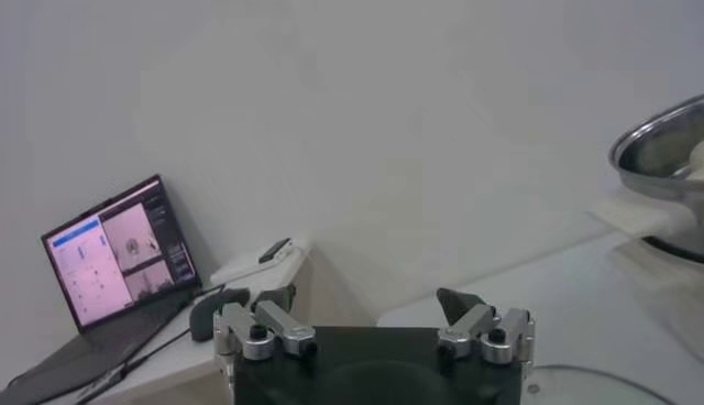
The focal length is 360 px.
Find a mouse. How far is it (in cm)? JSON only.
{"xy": [201, 319], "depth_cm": 46.9}
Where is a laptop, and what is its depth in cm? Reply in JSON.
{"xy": [118, 253], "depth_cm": 77.2}
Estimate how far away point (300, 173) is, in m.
0.70
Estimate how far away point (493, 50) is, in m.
0.59
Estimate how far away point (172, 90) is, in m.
0.69
